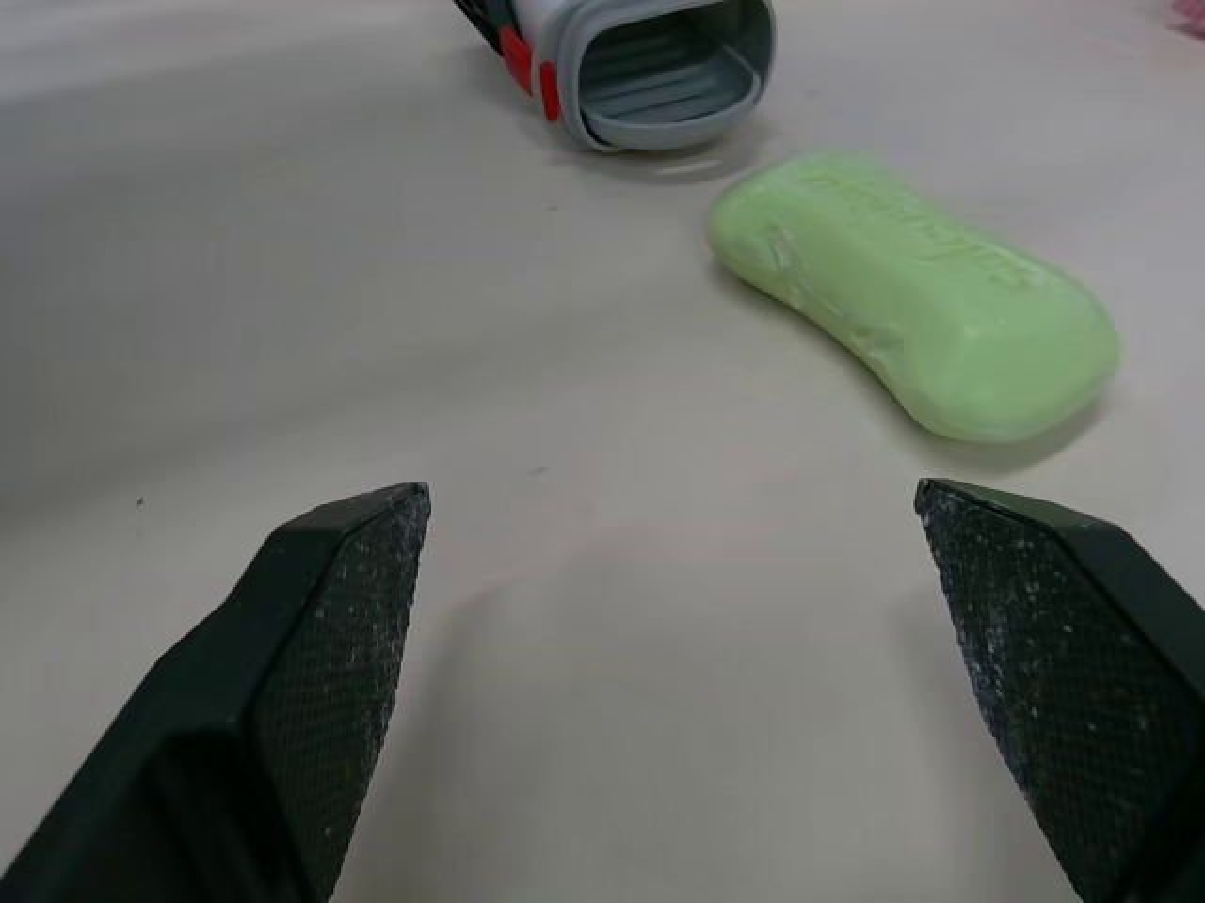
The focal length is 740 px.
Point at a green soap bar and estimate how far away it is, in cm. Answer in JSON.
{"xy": [985, 339], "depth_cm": 13.1}
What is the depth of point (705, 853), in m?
0.10
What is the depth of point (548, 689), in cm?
10.9
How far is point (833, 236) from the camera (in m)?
0.15
